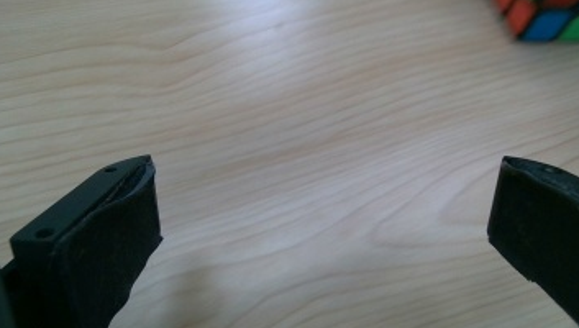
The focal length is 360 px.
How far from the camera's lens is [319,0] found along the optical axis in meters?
0.196

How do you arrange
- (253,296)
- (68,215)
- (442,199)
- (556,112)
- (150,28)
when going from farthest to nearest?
(150,28) → (556,112) → (442,199) → (253,296) → (68,215)

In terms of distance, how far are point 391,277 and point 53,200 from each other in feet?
0.401

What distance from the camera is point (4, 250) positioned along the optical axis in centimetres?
11.8

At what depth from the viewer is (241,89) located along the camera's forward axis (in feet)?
0.521

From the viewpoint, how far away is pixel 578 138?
0.150 metres

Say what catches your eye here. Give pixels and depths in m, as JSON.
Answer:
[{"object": "cube", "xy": [568, 0], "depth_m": 0.165}]

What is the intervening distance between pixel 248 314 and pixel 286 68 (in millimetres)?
108

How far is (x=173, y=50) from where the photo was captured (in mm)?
171

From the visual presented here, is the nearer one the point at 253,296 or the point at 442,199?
the point at 253,296

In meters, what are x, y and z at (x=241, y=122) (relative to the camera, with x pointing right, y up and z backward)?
(-0.020, 0.018, -0.149)

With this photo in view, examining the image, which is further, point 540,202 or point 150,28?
point 150,28

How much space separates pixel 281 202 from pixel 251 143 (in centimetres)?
2.9

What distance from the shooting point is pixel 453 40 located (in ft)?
0.596

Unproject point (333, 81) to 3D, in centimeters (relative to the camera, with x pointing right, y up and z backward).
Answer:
(2.0, 3.8, -16.4)

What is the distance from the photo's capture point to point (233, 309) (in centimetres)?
11.1

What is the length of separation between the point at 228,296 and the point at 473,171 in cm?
10.3

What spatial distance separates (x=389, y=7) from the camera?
195mm
